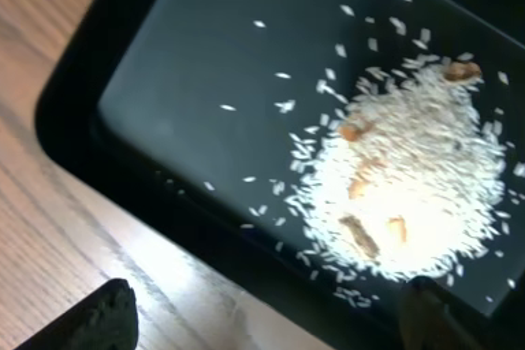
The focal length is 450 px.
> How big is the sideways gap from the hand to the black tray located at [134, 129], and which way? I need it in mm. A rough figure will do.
Left: 74 millimeters
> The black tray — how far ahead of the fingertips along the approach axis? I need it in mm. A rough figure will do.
162 millimeters
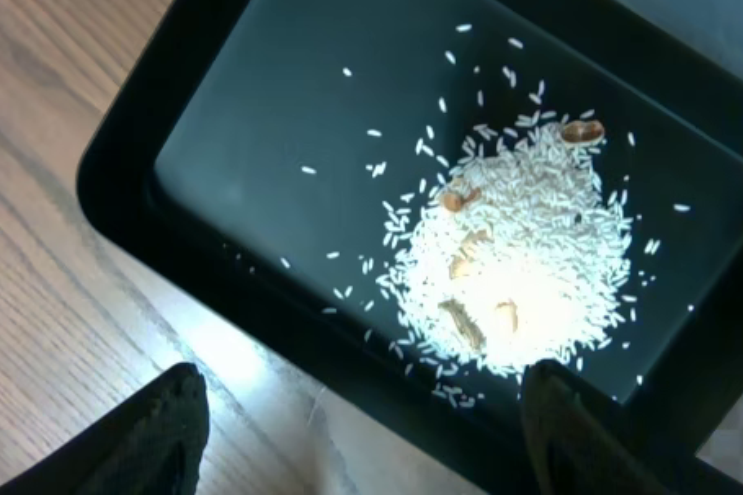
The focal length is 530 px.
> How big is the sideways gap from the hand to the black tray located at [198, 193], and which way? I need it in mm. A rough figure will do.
Left: 78 millimeters
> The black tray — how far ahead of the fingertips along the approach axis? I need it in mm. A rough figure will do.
160 millimeters
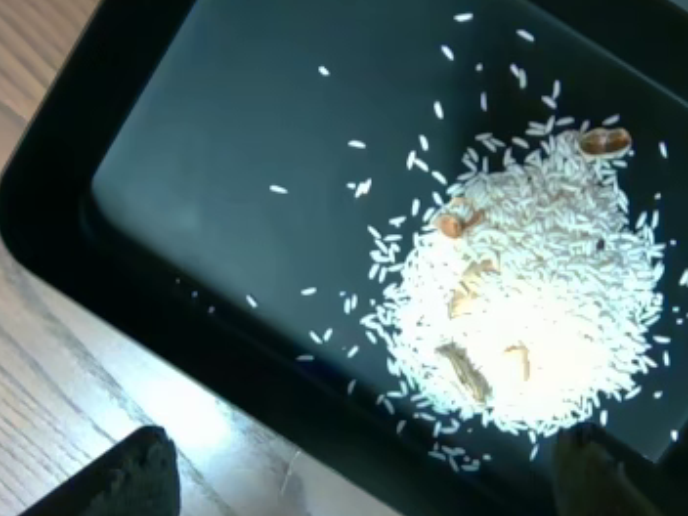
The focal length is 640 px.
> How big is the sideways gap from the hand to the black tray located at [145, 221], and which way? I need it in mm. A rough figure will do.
Left: 85 millimeters
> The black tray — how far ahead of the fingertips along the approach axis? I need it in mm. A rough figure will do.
158 millimeters
